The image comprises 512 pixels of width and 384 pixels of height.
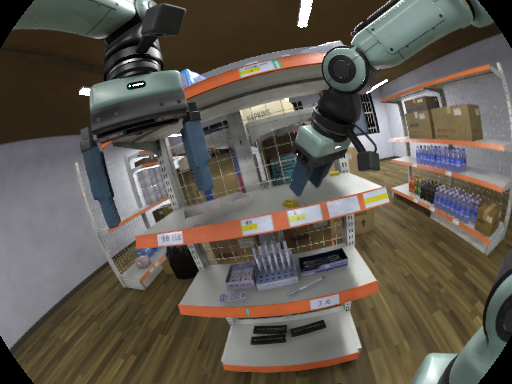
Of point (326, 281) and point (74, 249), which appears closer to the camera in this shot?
point (326, 281)

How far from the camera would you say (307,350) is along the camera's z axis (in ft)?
1.940

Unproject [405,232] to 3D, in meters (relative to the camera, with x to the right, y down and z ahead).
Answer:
(1.555, 0.421, 1.342)

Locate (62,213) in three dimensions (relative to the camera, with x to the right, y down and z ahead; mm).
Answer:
(-3002, 334, 1532)

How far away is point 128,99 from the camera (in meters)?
0.114

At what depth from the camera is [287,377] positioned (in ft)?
1.785

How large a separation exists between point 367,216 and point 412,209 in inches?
33.52

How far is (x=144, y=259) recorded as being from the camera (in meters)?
1.709

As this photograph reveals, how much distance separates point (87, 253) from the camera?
1849 mm

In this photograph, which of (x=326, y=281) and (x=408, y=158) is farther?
(x=408, y=158)

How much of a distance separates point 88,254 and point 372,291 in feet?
11.651

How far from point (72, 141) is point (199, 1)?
3.036m

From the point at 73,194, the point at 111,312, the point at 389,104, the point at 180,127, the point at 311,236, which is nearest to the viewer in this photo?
the point at 180,127

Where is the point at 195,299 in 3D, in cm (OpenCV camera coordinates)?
(-23.5, 41.7, 57.0)

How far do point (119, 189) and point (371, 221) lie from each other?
431.5cm

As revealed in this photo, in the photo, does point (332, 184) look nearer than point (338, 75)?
No

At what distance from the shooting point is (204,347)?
820mm

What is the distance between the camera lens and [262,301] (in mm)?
510

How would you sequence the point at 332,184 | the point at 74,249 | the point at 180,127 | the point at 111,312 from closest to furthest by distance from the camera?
the point at 332,184, the point at 180,127, the point at 111,312, the point at 74,249

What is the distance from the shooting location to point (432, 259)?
0.856 metres

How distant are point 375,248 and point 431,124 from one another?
1.444 metres

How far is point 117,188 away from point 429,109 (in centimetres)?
508.0

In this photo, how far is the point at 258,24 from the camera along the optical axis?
1.251 m
